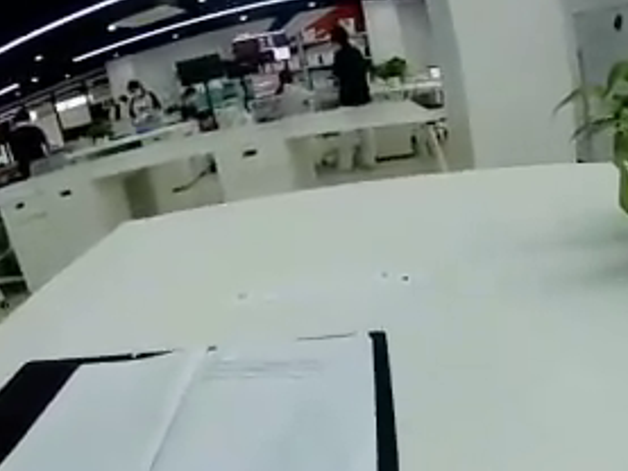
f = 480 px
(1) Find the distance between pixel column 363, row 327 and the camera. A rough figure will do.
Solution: 54 centimeters
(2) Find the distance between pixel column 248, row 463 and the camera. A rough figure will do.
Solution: 34 centimeters
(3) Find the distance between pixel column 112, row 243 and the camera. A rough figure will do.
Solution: 109 centimeters
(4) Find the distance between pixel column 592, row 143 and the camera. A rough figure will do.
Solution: 321 centimeters
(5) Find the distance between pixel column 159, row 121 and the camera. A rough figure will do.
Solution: 569 centimeters
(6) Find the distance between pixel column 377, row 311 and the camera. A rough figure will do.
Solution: 57 centimeters
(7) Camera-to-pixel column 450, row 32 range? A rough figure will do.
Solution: 265 centimeters
